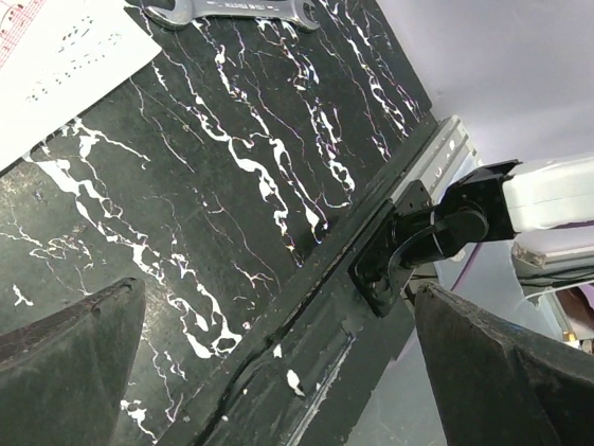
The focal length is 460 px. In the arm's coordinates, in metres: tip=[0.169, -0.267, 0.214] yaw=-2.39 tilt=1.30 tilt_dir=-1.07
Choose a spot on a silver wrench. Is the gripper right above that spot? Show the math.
Silver wrench: pixel (195, 6)
Going straight down, the gripper lands at: (73, 336)
Error right in the image ~ 0.059 m
Error up in the image ~ 0.295 m
Image right, in the arm's axes = (cos(yaw), sin(yaw)) = (cos(-2.39), sin(-2.39)) = (-0.731, -0.683)
Image up, in the arm's axes = (-sin(yaw), cos(yaw)) = (0.683, -0.731)
Move = error right * image right + error up * image up = 0.059 * (-0.731, -0.683) + 0.295 * (0.683, -0.731) = (0.158, -0.256) m
Target = tip + move = (0.169, -0.267) + (0.158, -0.256) = (0.327, -0.523) m
Distance to move = sqrt(0.158**2 + (-0.256)**2) = 0.301 m
Lined up (within 0.02 m)? 0.301 >= 0.02, so no
